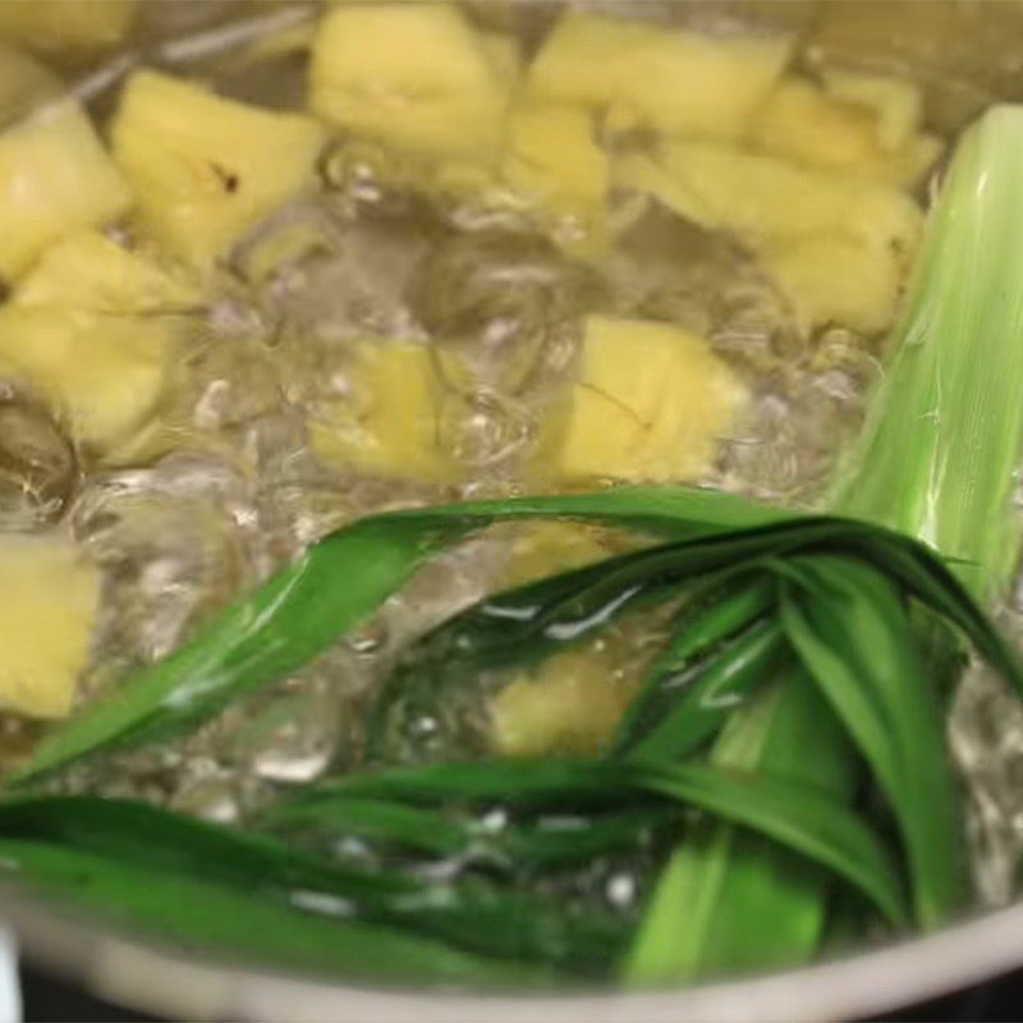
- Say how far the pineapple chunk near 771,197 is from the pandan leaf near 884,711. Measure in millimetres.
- 152 millimeters.
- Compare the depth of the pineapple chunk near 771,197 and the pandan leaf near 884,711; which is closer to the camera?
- The pandan leaf.
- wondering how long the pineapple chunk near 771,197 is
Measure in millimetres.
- 50 millimeters.
